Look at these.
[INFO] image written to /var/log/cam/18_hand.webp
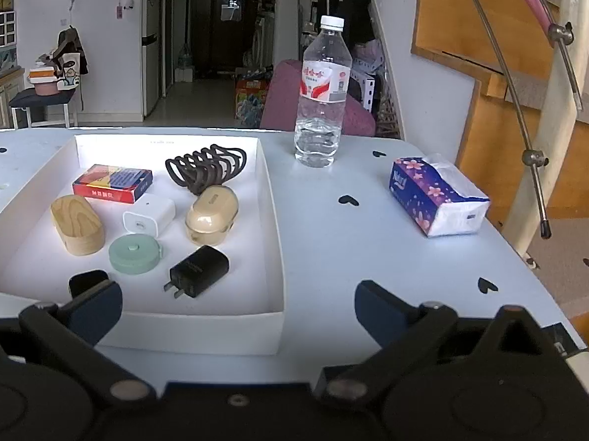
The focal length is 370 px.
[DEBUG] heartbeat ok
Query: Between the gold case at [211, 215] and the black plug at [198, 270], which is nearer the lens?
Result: The black plug
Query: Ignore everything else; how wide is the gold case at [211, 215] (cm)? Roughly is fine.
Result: 4 cm
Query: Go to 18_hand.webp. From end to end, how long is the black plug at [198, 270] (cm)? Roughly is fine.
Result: 5 cm
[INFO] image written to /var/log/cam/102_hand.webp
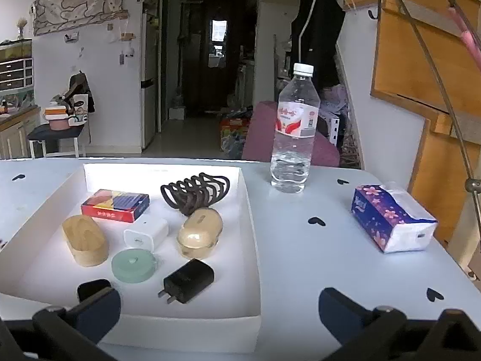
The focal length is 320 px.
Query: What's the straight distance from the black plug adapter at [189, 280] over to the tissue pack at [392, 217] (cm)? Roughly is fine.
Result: 28 cm
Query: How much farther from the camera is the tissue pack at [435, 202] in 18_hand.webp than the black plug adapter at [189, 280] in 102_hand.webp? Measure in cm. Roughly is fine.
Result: 7 cm
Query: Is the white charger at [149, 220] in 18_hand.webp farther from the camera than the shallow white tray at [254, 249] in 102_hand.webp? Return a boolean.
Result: True
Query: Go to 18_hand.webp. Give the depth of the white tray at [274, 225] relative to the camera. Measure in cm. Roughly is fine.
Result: 34 cm
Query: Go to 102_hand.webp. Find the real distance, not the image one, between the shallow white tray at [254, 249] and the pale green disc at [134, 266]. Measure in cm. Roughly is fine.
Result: 13 cm
